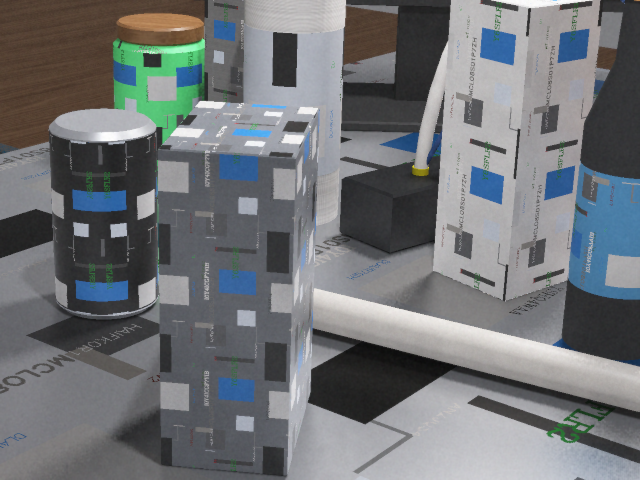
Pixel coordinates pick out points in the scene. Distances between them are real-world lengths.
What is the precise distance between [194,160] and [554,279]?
0.378m

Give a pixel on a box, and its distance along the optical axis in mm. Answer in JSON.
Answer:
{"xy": [236, 284], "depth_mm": 607}

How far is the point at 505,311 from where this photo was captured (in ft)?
2.778

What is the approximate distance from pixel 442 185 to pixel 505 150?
0.066 metres

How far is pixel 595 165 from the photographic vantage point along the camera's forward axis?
75.3 centimetres

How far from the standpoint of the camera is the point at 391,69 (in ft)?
5.006

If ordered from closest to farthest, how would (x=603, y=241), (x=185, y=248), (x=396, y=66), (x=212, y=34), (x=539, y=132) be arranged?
(x=185, y=248) < (x=603, y=241) < (x=539, y=132) < (x=212, y=34) < (x=396, y=66)

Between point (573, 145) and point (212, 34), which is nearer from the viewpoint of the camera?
point (573, 145)

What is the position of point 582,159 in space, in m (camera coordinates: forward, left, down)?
(0.766, -0.156, -0.048)

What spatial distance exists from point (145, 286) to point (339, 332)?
12.8 cm

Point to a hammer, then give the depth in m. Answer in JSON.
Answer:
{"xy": [479, 349], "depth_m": 0.744}

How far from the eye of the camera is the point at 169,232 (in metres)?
0.603

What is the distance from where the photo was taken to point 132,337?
2.589 ft

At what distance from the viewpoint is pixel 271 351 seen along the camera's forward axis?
617mm

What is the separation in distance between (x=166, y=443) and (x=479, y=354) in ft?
0.660

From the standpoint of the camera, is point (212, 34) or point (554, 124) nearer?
point (554, 124)

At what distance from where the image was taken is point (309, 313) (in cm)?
69.1

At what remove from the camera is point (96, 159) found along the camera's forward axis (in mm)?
773

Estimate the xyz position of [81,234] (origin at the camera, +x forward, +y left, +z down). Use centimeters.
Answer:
(79.1, 14.7, -0.3)
